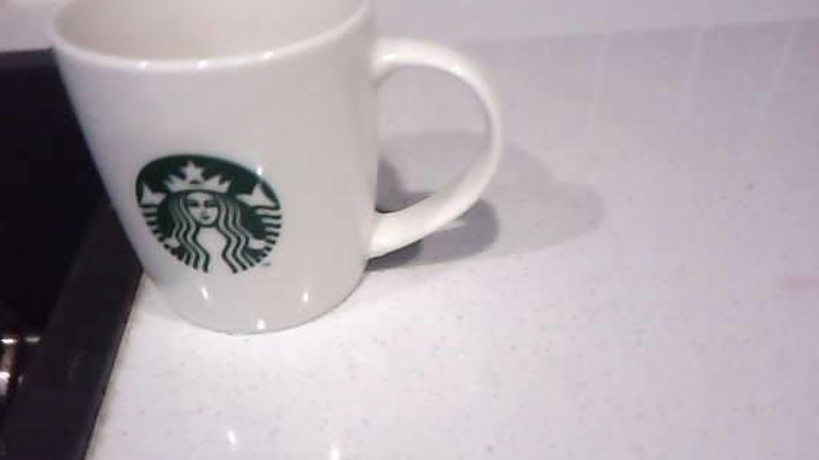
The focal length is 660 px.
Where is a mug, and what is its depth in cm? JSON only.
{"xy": [233, 141], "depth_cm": 16.1}
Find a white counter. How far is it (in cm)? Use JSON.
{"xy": [545, 433], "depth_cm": 17.8}
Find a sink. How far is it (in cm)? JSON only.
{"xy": [26, 433], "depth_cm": 17.8}
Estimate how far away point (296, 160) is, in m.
0.171
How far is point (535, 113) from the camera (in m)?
0.313
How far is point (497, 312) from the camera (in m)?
0.214
